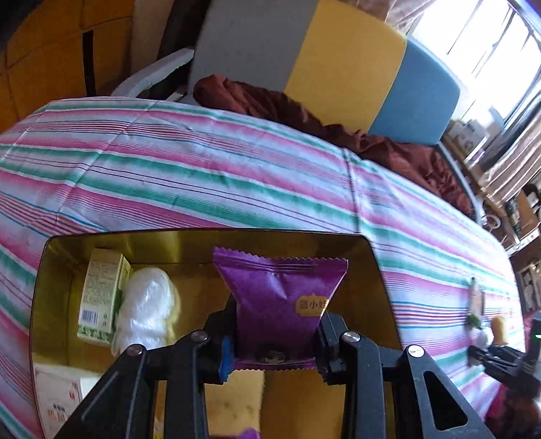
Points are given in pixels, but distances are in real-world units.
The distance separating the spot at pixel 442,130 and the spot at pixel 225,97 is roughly 0.98 metres.
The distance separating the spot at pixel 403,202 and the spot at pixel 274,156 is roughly 0.23 metres.
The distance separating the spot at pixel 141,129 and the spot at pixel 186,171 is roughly 0.12 metres.
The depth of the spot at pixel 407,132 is 0.77 metres.
